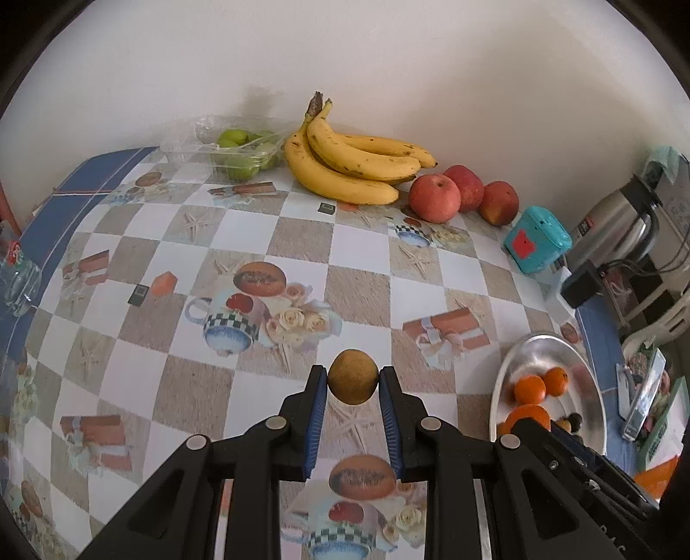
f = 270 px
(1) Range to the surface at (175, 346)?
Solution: around 8 in
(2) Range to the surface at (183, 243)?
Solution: around 10 in
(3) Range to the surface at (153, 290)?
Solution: around 8 in
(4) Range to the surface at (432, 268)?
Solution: around 12 in
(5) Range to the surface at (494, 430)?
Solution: around 7 in
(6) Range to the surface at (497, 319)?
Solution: around 11 in
